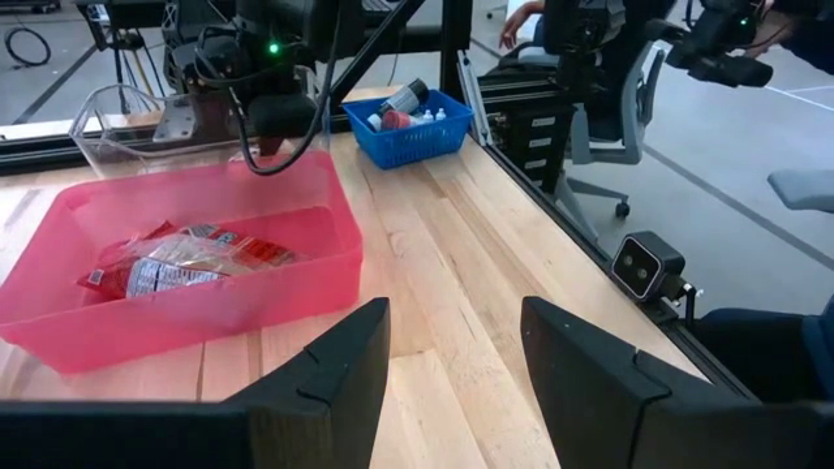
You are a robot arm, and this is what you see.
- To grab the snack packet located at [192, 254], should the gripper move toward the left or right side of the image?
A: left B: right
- A
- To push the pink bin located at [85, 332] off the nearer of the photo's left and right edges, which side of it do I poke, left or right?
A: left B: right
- B
